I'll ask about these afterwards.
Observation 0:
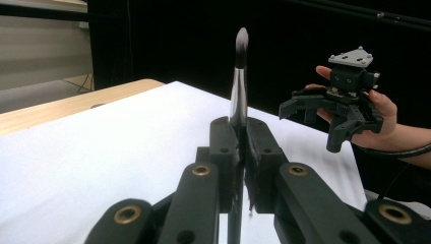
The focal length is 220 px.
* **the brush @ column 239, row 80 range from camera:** 4 in
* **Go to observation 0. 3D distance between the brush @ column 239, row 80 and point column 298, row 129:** 20 in
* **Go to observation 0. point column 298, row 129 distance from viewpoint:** 22 in
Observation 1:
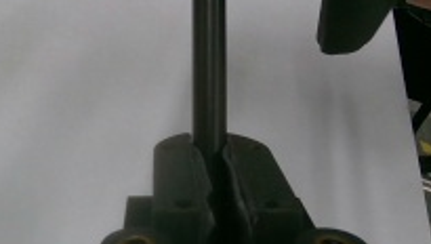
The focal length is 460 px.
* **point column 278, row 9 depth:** 15 in
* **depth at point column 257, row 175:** 3 in
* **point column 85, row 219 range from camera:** 7 in
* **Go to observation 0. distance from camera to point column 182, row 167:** 13 in
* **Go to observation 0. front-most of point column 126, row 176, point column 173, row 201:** Point column 173, row 201
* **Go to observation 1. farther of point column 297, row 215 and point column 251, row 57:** Point column 251, row 57
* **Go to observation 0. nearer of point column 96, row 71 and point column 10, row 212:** Point column 10, row 212
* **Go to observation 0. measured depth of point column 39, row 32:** 52 in
